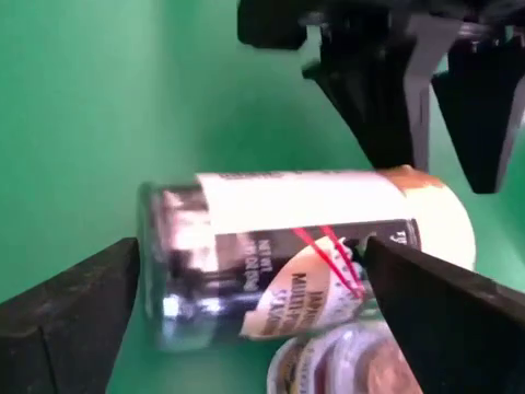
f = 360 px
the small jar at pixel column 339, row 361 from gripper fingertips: 4.4 cm
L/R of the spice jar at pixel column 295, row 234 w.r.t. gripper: right
